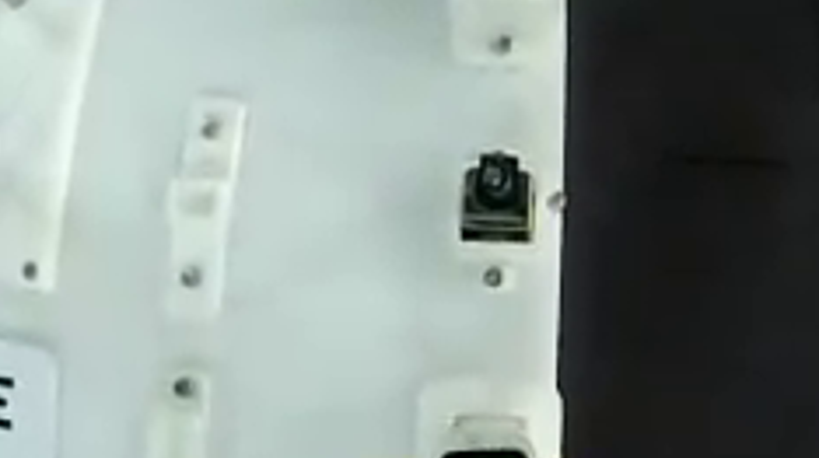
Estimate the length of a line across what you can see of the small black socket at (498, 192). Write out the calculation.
Real size ≈ 2.1 cm
Edges: (498, 152), (498, 242)
Size in pixels = 242 - 152 = 90 px
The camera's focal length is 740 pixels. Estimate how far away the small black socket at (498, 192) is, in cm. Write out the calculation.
Distance = focal length · real size / size in pixels = 740 · 2.1 / 90 = 17.3 cm
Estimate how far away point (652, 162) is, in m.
0.203
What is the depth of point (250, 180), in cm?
18.8
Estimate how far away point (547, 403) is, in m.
0.182
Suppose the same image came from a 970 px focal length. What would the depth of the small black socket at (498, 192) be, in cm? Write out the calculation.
Distance = focal length · real size / size in pixels = 970 · 2.1 / 90 = 22.6 cm
